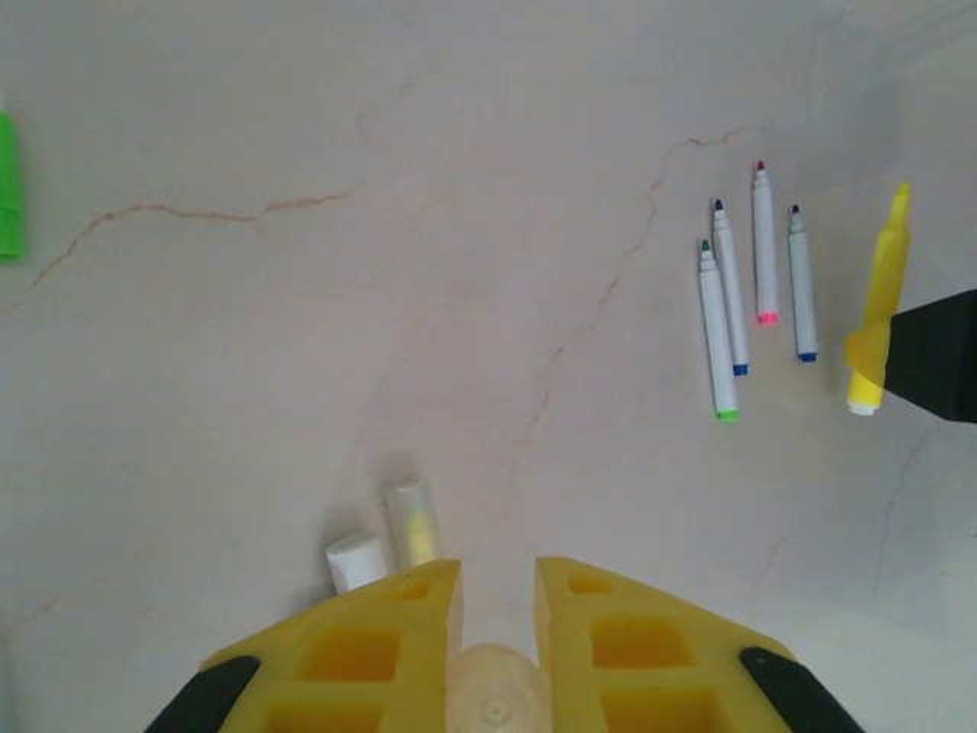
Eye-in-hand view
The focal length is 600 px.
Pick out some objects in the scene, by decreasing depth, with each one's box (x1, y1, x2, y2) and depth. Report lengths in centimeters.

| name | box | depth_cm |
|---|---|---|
| white marker | [789, 205, 818, 362] | 32.9 |
| white marker | [753, 162, 779, 325] | 31.5 |
| white marker | [713, 200, 750, 376] | 29.5 |
| white marker | [699, 240, 737, 421] | 28.8 |
| white cylinder | [385, 481, 441, 571] | 19.6 |
| white cylinder | [325, 531, 389, 594] | 18.3 |
| green plastic bottle | [0, 90, 24, 263] | 14.8 |

